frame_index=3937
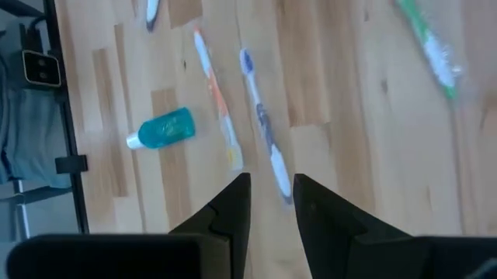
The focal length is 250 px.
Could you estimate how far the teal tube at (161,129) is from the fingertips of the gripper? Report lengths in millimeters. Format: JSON {"result_mm": 237}
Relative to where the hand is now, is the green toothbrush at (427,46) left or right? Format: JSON {"result": "right"}
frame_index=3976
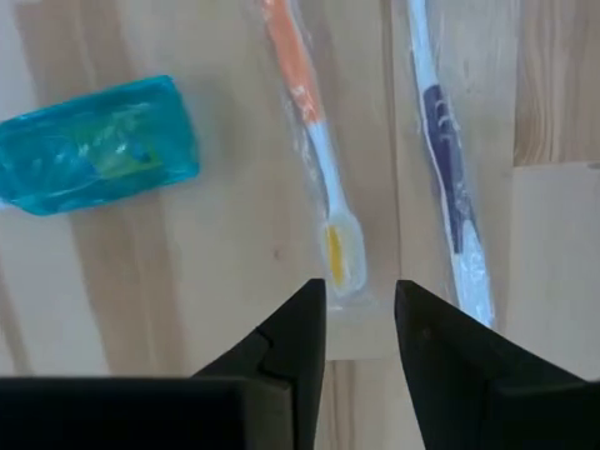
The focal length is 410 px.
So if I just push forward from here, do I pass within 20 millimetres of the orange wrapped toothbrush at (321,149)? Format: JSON {"result": false}
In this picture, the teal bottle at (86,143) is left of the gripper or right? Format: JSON {"result": "left"}
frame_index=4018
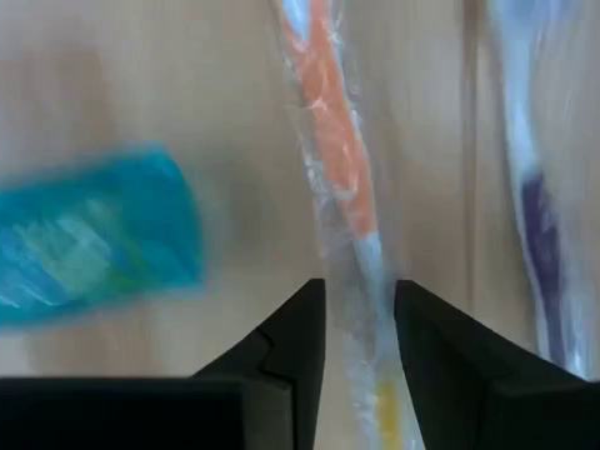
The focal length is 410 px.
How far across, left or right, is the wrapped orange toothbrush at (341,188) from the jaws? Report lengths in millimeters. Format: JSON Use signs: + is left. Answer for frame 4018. {"left_mm": 5}
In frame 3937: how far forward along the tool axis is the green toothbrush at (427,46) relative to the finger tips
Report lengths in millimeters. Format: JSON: {"result_mm": 167}
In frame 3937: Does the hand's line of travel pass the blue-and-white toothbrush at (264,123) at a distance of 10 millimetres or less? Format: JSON {"result": false}
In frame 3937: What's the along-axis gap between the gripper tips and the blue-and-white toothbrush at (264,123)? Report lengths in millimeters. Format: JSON {"result_mm": 188}
